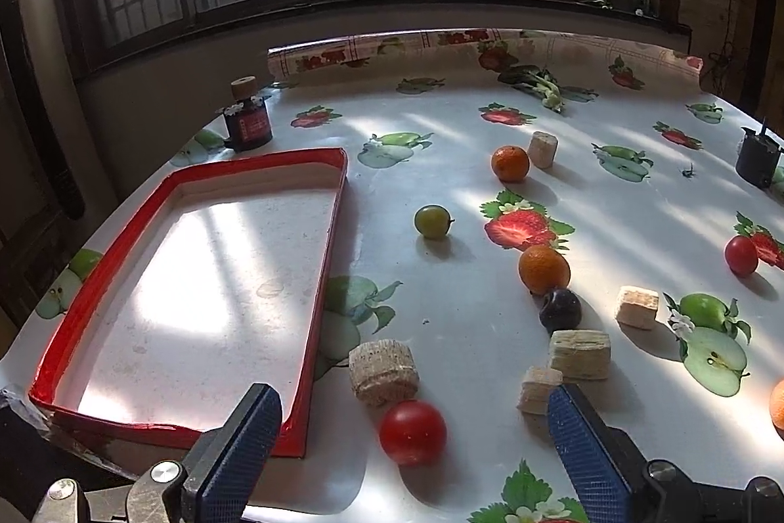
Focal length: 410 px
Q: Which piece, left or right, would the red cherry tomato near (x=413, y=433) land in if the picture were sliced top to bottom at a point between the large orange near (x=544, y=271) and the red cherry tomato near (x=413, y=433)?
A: Left.
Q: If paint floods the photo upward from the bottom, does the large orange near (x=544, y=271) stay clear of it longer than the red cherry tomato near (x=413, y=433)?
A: Yes.
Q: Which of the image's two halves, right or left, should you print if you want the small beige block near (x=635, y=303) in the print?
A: Right.
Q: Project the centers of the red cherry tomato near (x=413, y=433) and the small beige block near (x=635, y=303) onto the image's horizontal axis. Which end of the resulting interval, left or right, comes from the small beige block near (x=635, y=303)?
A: Right.
